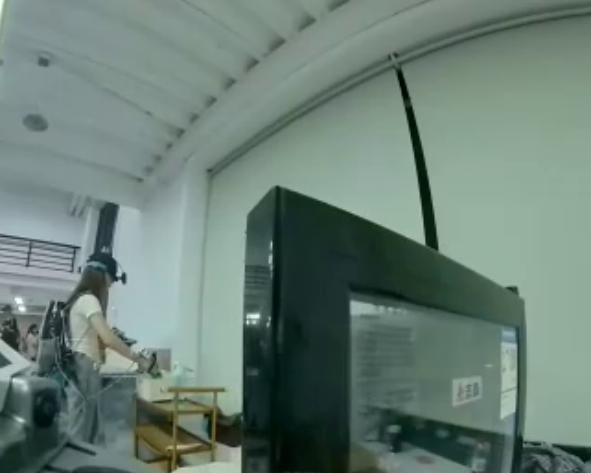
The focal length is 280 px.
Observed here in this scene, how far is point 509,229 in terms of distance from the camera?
95.9 cm

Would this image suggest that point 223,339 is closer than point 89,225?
Yes

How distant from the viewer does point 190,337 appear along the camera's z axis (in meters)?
1.98

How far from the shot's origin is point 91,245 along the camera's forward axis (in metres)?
5.62

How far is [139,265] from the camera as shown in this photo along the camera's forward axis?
272.3cm

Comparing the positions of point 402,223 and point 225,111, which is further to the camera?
point 225,111

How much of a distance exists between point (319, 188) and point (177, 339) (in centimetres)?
146.9

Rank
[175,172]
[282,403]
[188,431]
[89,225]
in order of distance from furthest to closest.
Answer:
[89,225] > [175,172] > [188,431] > [282,403]

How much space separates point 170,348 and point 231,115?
1.82 m

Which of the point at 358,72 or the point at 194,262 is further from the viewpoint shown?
the point at 194,262

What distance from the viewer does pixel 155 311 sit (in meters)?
2.23

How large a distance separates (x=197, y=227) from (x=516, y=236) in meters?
2.14

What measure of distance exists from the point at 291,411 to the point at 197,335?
2168 mm

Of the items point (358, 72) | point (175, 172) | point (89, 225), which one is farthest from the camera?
point (89, 225)

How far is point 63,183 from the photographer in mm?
2456

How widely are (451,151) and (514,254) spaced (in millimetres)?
551

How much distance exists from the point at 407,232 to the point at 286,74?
1.31 metres

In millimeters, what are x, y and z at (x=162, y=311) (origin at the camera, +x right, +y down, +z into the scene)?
(-1106, 573, 2126)

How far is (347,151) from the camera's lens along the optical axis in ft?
5.26

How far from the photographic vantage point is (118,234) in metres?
3.52

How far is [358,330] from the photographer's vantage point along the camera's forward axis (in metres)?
0.13

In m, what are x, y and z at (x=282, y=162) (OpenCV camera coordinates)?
(-0.085, -0.495, 1.934)

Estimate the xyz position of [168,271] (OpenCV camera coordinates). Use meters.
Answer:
(-1.054, 0.249, 2.212)
